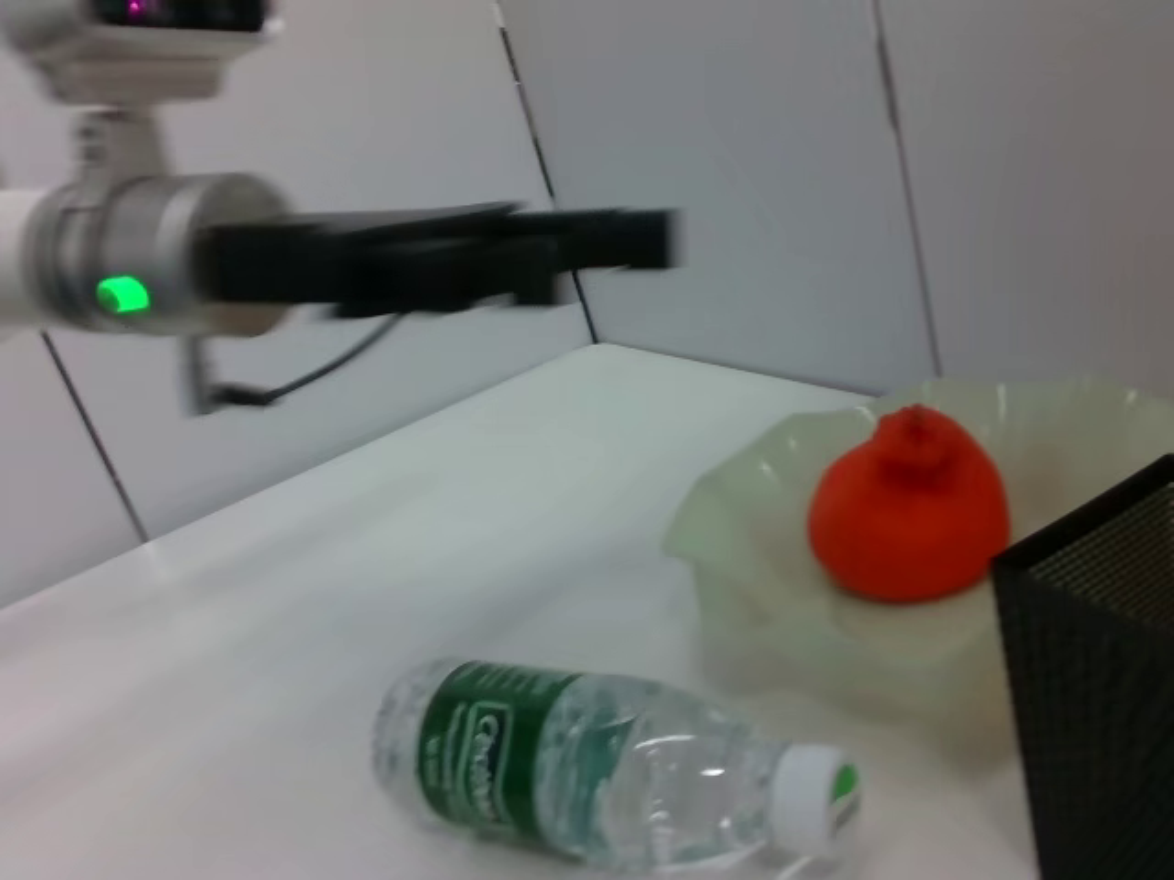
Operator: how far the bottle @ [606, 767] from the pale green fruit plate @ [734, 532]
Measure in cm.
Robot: 18.3 centimetres
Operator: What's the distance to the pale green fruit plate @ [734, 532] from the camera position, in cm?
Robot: 52.1 centimetres
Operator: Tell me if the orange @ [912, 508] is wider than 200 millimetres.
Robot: Nope
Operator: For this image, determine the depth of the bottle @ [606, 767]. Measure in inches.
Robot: 14.2 inches
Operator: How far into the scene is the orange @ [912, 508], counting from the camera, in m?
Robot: 0.465 metres
